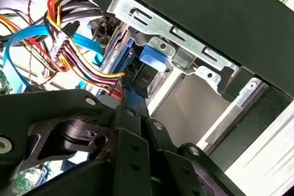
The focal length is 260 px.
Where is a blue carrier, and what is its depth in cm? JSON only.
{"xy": [149, 64], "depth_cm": 16.0}
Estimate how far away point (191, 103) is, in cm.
25.9
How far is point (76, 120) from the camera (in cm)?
10.6
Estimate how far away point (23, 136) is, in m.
0.075
